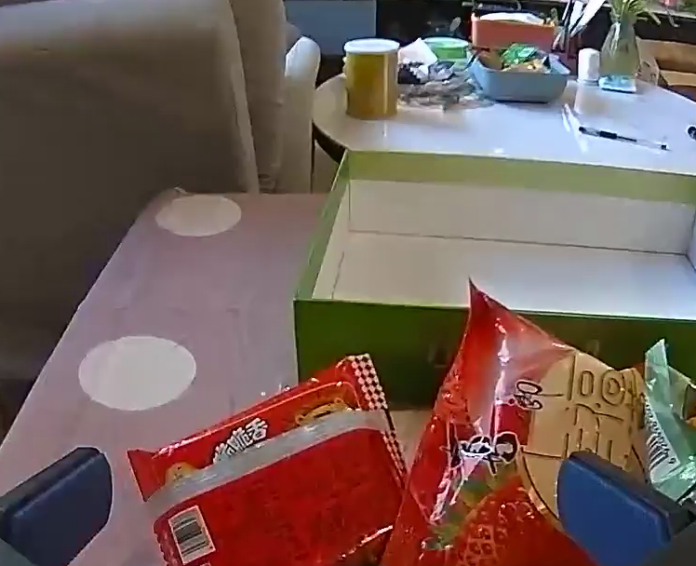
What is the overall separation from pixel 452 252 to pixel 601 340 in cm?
17.8

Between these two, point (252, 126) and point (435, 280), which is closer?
point (435, 280)

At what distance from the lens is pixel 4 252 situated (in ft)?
2.60

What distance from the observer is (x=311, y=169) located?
100.6 centimetres

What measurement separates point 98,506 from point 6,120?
0.60 metres

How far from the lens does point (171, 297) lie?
0.46 metres

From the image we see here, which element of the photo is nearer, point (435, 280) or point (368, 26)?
point (435, 280)

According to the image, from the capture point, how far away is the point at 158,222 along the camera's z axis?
1.823 ft

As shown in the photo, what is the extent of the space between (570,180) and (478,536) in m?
0.31

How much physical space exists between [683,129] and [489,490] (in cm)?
105.1

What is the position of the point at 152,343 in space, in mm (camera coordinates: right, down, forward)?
(-120, 37, 416)

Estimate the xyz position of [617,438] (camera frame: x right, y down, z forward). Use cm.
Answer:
(10.1, 5.8, 24.3)

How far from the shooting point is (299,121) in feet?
3.22

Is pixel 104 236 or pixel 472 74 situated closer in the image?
pixel 104 236

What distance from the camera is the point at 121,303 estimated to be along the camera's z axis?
0.45 m

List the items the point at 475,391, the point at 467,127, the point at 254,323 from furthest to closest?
1. the point at 467,127
2. the point at 254,323
3. the point at 475,391

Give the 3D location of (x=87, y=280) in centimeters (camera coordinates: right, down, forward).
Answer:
(-33.3, -0.4, 85.1)

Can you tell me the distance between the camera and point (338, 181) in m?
0.46

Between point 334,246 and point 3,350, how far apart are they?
721 millimetres

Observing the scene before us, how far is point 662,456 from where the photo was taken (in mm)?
224

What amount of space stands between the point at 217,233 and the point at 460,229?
18.8 cm

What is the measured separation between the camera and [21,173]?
26.42 inches

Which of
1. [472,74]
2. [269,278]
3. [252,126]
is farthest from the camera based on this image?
[472,74]
